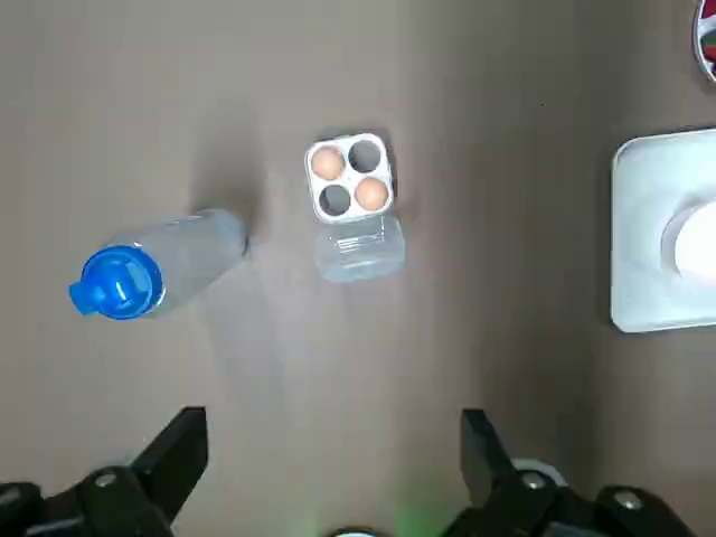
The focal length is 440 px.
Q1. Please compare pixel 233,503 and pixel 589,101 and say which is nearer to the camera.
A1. Pixel 589,101, it seems.

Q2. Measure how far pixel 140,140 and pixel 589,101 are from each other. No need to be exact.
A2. 23 in or so.

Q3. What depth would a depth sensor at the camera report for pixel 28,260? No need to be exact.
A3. I'd say 24 in.

